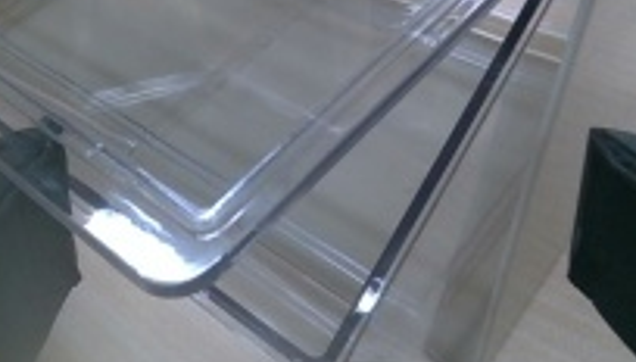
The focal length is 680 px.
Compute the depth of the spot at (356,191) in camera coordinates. Roughly 22.6 centimeters from the viewpoint.
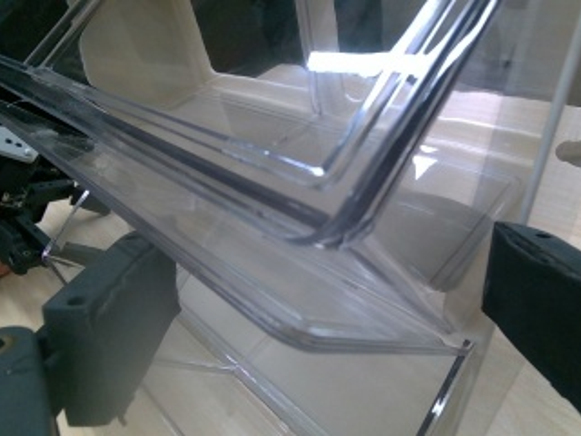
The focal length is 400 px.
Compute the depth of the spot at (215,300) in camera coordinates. Roughly 31.1 centimeters from the viewpoint.
